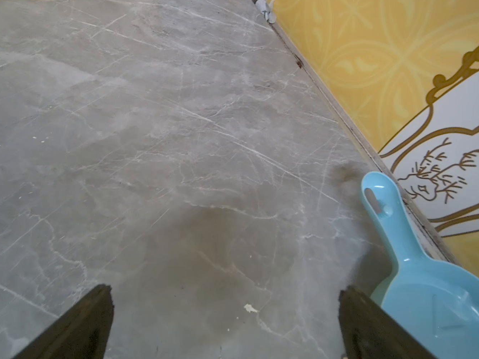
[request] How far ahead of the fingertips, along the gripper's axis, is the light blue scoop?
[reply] About 6.6cm
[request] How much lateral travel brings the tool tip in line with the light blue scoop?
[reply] 18.4cm to the right
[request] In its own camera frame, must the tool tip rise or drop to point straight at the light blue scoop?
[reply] Down
